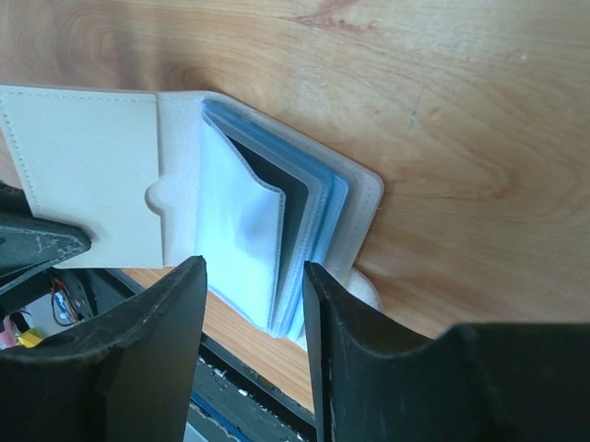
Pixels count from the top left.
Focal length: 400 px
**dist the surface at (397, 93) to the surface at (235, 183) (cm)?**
about 6.8 cm

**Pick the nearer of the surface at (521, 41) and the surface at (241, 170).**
the surface at (521, 41)

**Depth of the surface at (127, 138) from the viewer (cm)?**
about 15.4 cm

